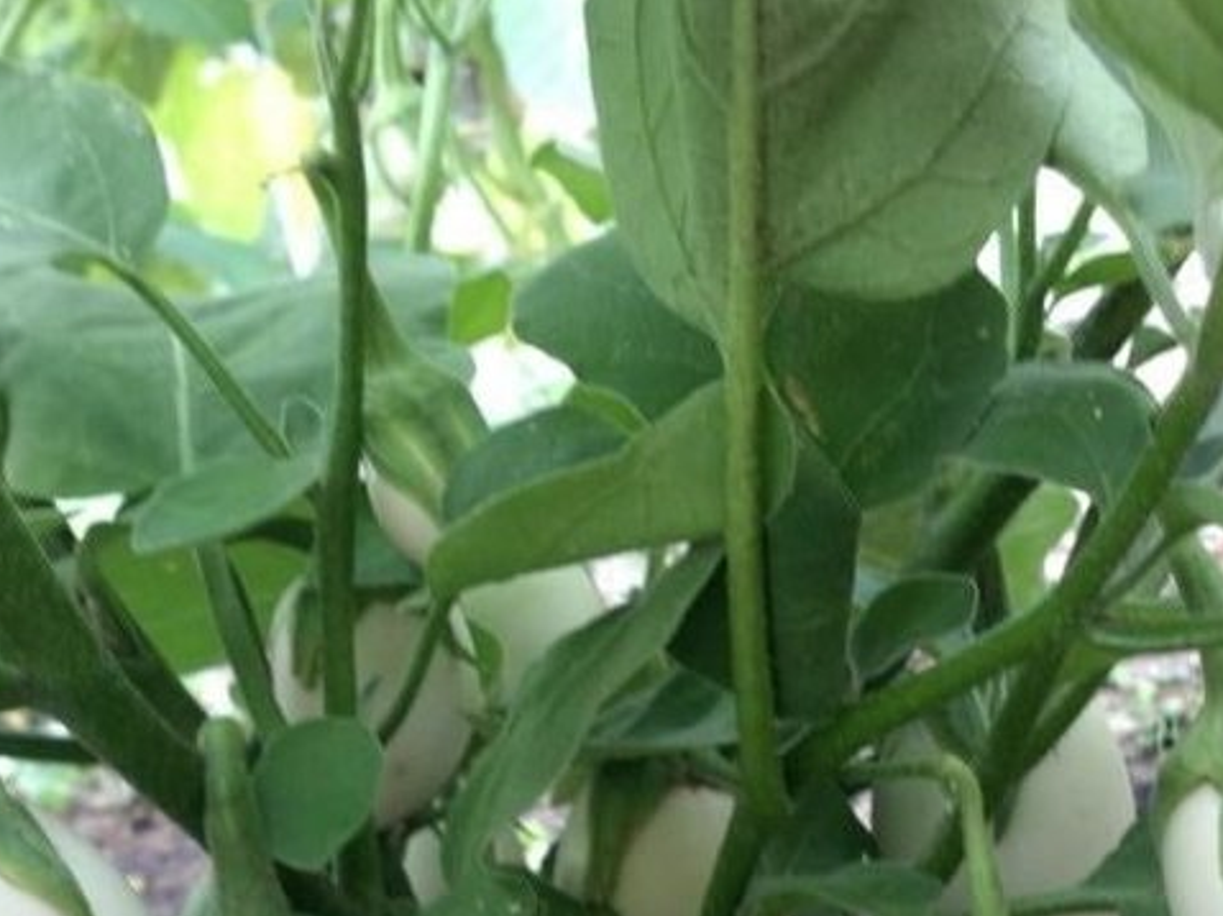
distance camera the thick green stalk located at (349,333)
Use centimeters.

54.4

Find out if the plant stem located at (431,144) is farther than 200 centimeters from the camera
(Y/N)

N

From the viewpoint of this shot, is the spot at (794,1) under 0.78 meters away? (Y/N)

Y

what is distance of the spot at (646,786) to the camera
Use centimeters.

59.8

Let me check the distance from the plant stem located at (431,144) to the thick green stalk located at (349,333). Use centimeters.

14.6

